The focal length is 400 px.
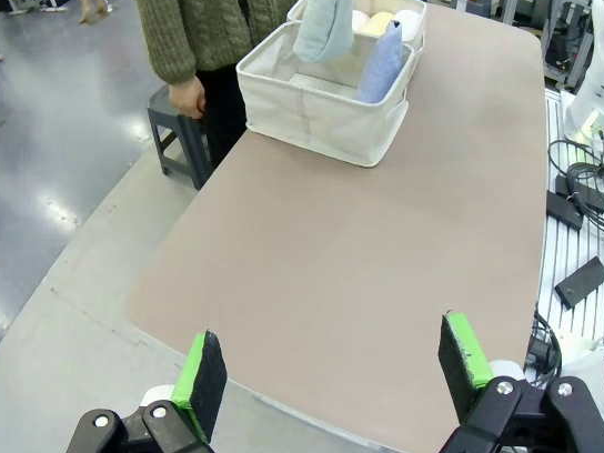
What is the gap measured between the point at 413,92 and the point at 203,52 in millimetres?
489

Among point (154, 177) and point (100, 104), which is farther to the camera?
point (100, 104)

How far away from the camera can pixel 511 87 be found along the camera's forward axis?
33.13 inches

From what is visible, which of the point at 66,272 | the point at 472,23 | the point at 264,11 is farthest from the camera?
the point at 66,272

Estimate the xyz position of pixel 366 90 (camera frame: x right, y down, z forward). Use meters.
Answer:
(0.116, -0.239, 0.678)

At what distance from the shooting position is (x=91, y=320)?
148.2cm

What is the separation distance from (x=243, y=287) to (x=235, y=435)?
2.888 feet

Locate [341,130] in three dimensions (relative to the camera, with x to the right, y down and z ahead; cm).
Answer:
(6.8, -16.3, 67.1)

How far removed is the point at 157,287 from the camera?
1.964 ft

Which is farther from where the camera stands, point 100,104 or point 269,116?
point 100,104

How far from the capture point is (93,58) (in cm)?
272.4

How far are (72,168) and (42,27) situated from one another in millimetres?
2638

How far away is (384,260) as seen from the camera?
0.608 meters

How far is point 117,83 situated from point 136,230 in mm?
1350

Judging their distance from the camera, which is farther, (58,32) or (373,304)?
(58,32)

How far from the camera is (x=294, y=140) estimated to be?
2.442ft

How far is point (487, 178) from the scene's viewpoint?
0.690 meters

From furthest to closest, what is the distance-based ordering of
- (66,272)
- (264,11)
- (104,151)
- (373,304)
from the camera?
1. (104,151)
2. (66,272)
3. (264,11)
4. (373,304)

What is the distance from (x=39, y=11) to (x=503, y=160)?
5187mm

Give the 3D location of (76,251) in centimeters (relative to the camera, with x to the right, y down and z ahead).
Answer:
(-105.4, 12.1, 167.8)

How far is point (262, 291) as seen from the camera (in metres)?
0.589

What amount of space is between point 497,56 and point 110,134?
6.771 ft

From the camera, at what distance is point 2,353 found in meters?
1.382
